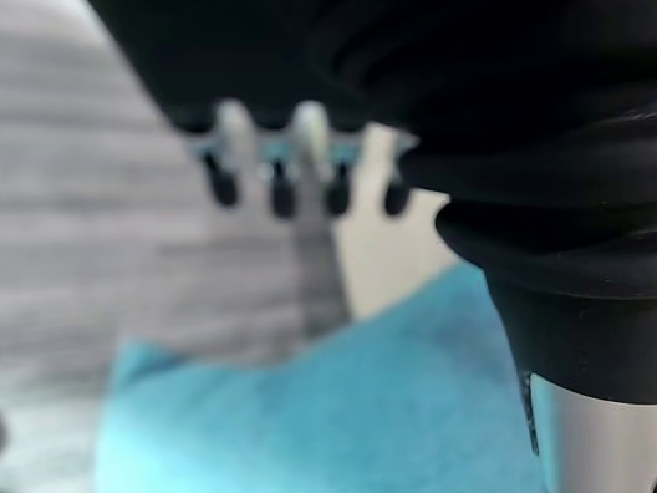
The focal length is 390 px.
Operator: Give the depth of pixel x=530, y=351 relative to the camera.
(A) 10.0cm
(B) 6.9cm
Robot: (A) 10.0cm
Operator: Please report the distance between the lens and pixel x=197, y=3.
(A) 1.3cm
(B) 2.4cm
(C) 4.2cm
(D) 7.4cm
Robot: (D) 7.4cm
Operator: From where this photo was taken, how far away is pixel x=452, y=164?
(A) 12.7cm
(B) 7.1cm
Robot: (B) 7.1cm
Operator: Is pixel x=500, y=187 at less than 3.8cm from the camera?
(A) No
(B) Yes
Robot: (A) No
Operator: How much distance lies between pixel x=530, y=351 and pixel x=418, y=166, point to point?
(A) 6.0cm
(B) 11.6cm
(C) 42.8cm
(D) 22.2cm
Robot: (A) 6.0cm
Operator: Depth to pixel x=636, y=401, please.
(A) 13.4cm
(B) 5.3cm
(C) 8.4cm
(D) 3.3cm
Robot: (C) 8.4cm
